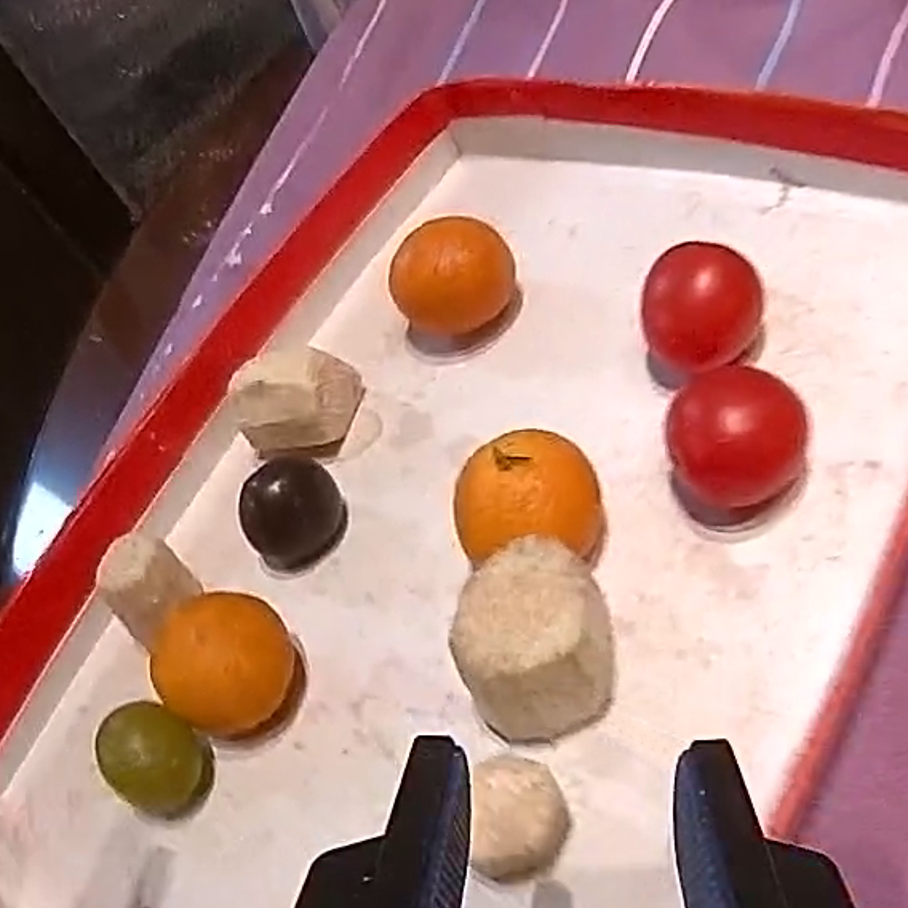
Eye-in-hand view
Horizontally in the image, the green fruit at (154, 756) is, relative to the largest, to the left.
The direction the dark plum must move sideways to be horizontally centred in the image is right.
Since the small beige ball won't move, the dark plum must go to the right in the image to meet it.
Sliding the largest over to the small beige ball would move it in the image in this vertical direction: down.
